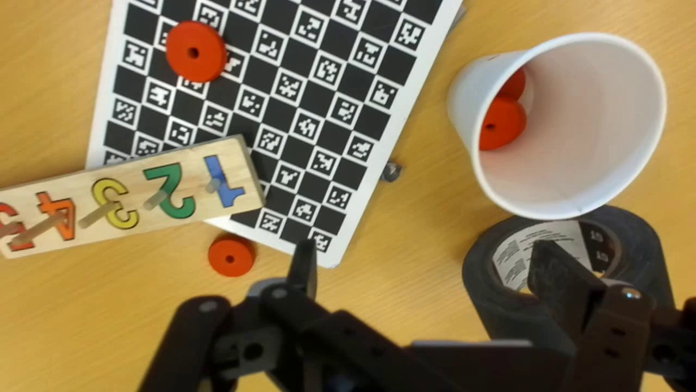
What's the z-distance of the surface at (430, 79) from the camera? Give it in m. roughly 0.279 meters
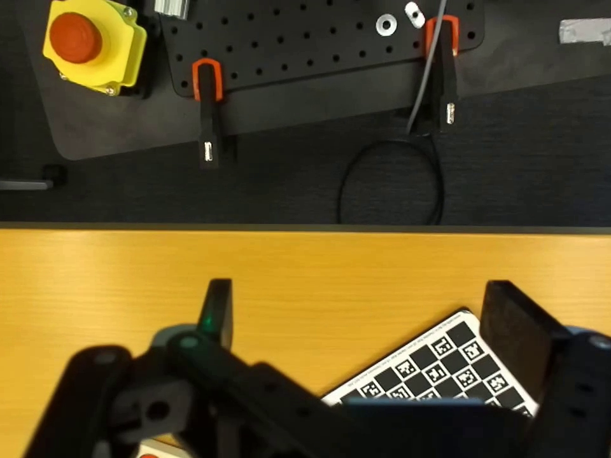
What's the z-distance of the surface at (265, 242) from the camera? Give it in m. roughly 0.424 meters
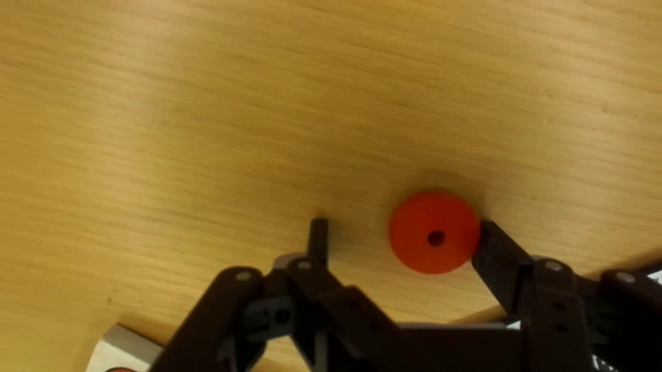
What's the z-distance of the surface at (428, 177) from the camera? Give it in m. roughly 0.157 meters
